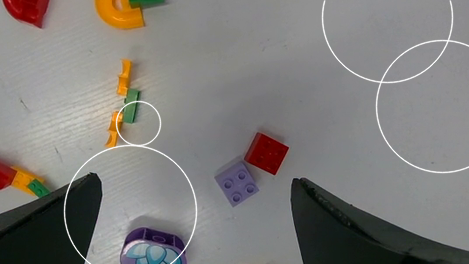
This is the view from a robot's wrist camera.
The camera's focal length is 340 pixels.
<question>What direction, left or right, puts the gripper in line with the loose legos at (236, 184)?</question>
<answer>right</answer>
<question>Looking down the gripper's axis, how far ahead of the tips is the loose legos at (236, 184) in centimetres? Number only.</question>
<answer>10.0</answer>
